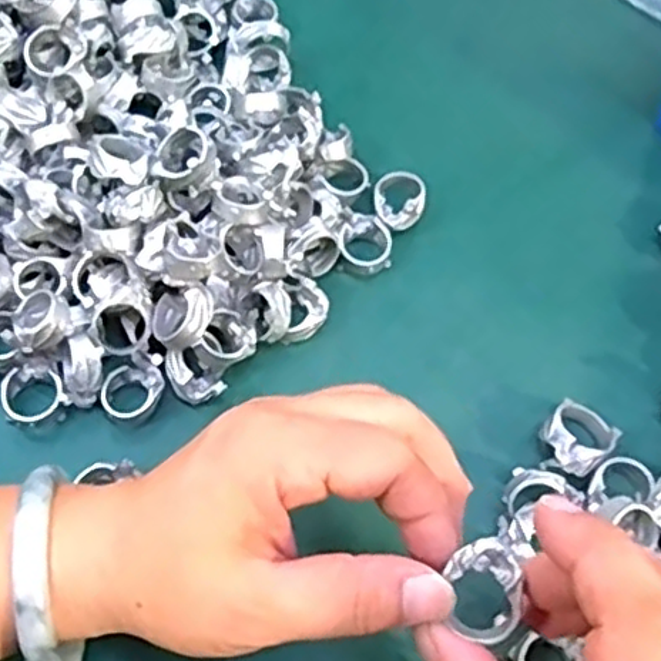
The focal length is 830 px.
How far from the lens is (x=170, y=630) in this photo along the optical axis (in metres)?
0.225

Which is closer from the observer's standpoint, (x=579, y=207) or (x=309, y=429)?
(x=309, y=429)

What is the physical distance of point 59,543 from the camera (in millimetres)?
236

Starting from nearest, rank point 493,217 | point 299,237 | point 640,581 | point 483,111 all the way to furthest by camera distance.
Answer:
1. point 640,581
2. point 299,237
3. point 493,217
4. point 483,111

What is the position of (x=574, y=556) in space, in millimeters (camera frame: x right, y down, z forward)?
(56, 53, 197)

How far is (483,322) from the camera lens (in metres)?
0.368

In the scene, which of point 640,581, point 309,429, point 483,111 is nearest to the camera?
point 640,581

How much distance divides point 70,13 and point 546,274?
0.253m

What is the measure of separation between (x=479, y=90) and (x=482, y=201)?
80mm

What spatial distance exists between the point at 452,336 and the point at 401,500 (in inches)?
5.53

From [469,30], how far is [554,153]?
95 millimetres

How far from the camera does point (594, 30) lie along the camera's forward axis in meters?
0.473

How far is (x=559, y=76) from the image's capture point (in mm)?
458

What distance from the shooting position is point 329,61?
0.441 meters

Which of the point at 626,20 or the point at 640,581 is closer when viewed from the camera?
the point at 640,581

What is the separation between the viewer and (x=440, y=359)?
35.7 centimetres

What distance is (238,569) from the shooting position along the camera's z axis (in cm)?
21.8

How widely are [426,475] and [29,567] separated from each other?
0.118m

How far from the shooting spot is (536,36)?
0.472 m

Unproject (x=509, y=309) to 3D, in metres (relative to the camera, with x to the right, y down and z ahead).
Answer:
(0.078, -0.009, 0.372)

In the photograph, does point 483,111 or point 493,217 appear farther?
point 483,111

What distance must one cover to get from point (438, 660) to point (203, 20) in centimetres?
34.3

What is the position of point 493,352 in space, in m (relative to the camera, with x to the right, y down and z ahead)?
(0.069, 0.010, 0.361)
